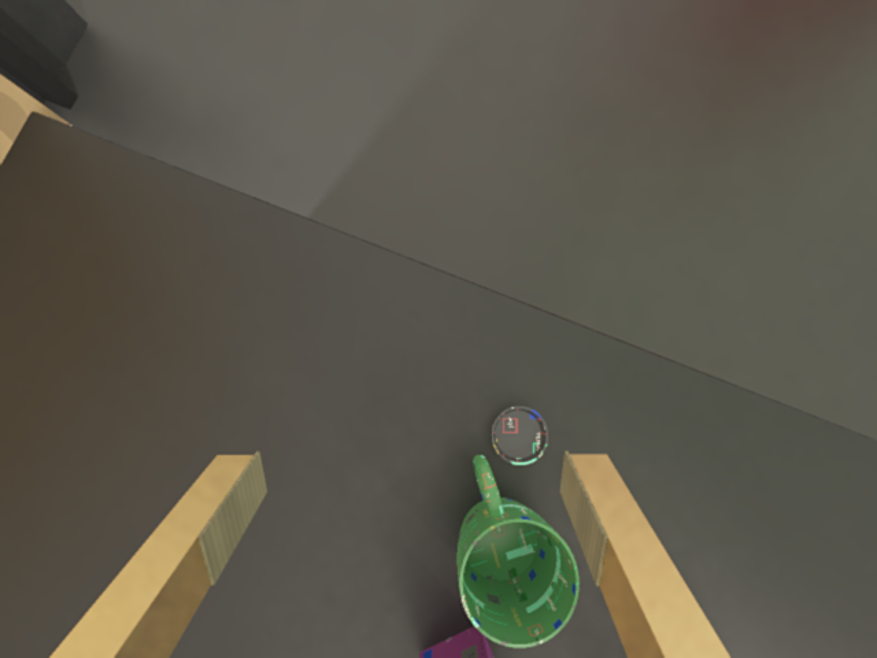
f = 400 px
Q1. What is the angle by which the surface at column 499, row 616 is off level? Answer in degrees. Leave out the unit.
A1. 87

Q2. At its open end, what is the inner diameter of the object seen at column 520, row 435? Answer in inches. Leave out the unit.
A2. 1.9

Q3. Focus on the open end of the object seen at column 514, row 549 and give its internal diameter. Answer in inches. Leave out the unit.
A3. 3.1

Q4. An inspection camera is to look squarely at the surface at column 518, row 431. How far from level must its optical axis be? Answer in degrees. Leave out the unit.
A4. 90

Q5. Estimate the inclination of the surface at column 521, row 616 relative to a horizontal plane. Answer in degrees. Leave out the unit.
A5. 86

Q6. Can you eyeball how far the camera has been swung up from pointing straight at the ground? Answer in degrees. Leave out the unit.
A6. 7

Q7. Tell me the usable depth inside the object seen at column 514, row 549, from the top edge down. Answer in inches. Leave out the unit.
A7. 2.8

